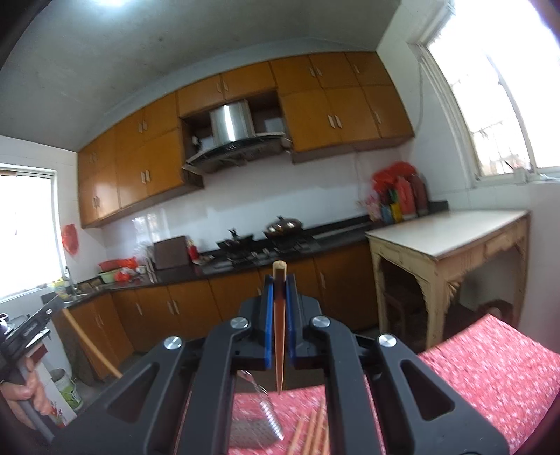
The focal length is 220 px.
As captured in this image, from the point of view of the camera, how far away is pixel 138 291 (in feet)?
4.71

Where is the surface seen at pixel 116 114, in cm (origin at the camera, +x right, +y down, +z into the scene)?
(-173.6, -122.0, 155.9)

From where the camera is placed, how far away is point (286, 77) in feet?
4.80

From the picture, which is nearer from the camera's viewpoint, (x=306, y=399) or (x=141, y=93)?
(x=306, y=399)

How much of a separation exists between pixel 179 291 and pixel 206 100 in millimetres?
1541

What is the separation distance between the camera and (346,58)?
4.666ft

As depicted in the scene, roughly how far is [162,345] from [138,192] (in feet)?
6.45

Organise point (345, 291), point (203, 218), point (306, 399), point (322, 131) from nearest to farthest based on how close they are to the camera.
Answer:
point (306, 399) → point (345, 291) → point (322, 131) → point (203, 218)

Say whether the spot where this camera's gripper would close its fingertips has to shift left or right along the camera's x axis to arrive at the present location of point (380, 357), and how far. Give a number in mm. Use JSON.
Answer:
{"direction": "right", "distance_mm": 34}

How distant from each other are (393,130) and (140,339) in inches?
113.32

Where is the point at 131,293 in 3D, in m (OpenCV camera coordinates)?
(-1.246, 0.551, 1.442)

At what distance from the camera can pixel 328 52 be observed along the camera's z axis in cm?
142.3

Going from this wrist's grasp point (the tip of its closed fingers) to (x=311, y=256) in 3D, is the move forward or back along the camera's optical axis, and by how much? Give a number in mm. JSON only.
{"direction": "forward", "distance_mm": 1229}

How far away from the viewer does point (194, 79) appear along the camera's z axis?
1.50 meters

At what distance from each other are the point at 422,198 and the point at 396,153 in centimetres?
60.0

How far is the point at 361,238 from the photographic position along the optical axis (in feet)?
4.42

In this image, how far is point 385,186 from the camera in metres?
1.67

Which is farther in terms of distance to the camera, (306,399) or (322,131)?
(322,131)

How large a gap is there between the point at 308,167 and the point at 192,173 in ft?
3.34

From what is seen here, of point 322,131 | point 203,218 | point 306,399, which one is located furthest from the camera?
point 203,218

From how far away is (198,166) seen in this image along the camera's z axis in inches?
61.71

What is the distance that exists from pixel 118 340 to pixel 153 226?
1.22 m

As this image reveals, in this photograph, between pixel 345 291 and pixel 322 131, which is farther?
pixel 322 131

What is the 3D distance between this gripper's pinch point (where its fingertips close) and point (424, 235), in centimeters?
95.1

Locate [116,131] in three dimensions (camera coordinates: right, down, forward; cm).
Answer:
(-167.0, -99.3, 156.0)

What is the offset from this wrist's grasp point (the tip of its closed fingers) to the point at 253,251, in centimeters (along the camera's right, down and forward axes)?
(-19.3, 14.0, 148.8)

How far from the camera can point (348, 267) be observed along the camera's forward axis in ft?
4.43
